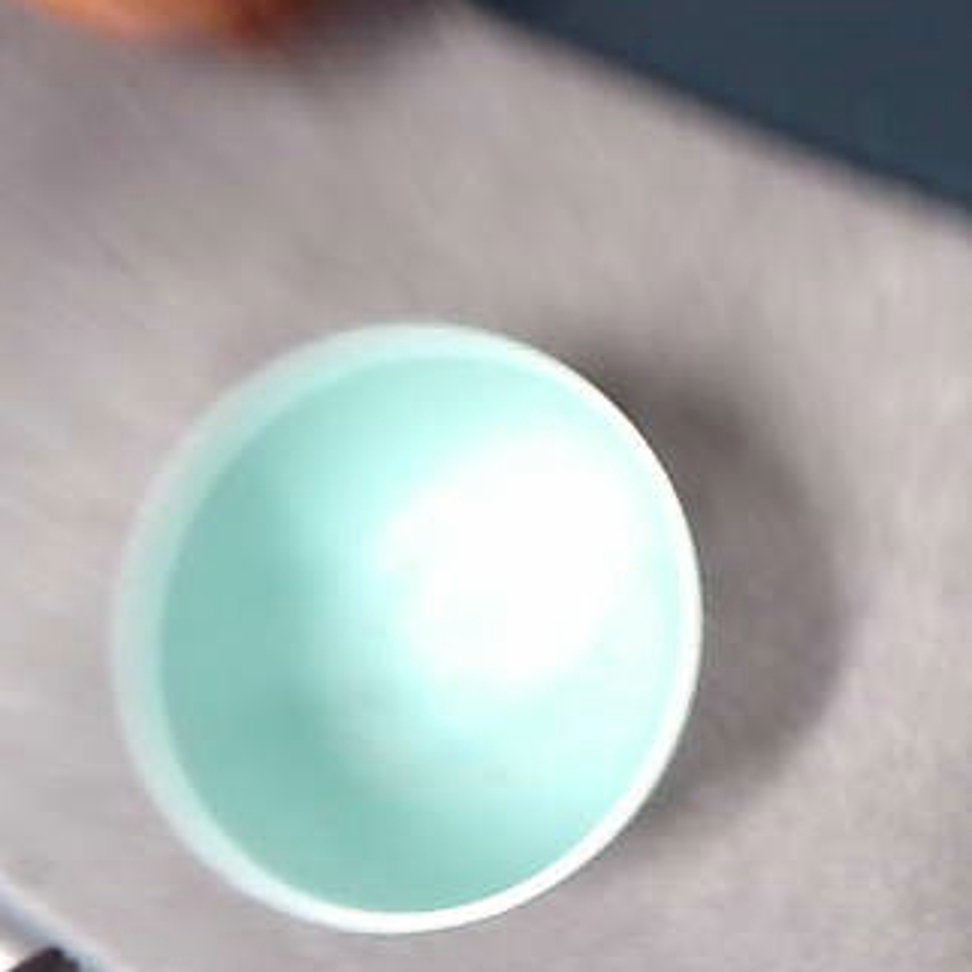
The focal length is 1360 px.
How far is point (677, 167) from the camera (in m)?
0.33
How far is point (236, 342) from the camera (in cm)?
35.9
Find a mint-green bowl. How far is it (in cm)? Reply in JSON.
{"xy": [412, 623], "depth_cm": 32.9}
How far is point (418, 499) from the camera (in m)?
0.33
